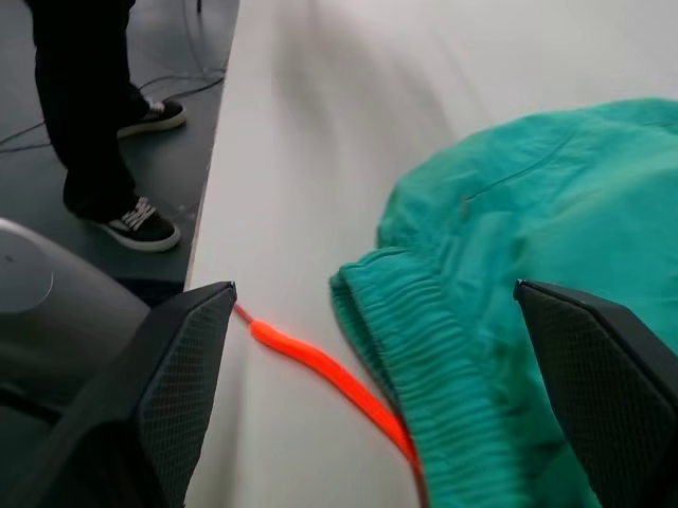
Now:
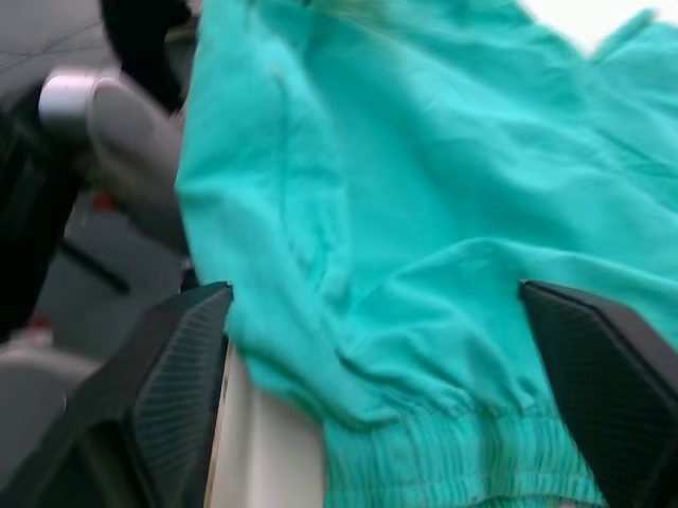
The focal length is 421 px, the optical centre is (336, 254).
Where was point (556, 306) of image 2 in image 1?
on the gripper
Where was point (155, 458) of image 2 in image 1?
on the gripper
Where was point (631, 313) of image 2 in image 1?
on the gripper
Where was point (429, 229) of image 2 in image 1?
out of view
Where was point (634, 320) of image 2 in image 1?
on the gripper
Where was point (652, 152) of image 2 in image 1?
out of view
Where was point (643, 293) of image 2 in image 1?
out of view
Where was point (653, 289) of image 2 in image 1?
out of view
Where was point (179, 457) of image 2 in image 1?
on the gripper
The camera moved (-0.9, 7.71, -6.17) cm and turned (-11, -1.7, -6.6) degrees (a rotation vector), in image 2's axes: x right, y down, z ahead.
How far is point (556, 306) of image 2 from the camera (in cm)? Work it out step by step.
Same point in image 1: it moves with the camera, so can't triangulate
Depth by eye ≈ 8.5 cm
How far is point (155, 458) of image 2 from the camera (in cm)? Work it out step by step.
Same point in image 1: it moves with the camera, so can't triangulate
Depth by eye ≈ 6.3 cm
